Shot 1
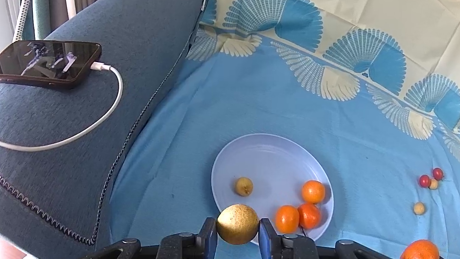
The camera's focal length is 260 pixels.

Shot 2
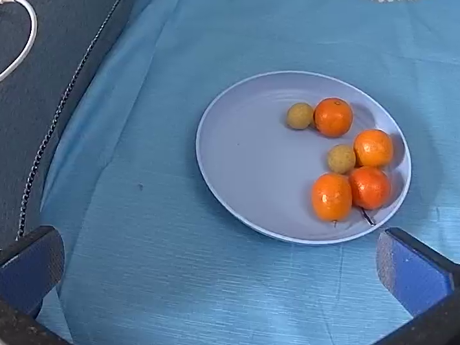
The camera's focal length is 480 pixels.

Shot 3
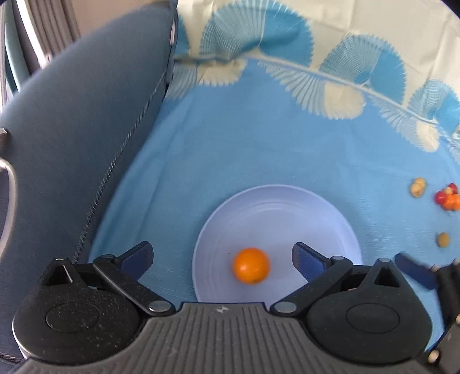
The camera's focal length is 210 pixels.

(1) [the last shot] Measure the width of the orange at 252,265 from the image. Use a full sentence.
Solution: A gripper closing on the orange at 252,265 needs an opening of about 3.8 cm.
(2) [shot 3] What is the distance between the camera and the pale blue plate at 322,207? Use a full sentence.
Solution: The camera sees the pale blue plate at 322,207 at a depth of 24.3 cm.
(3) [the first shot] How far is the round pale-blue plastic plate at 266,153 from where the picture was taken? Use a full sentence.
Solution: Looking through the camera, the round pale-blue plastic plate at 266,153 is about 41.1 cm away.
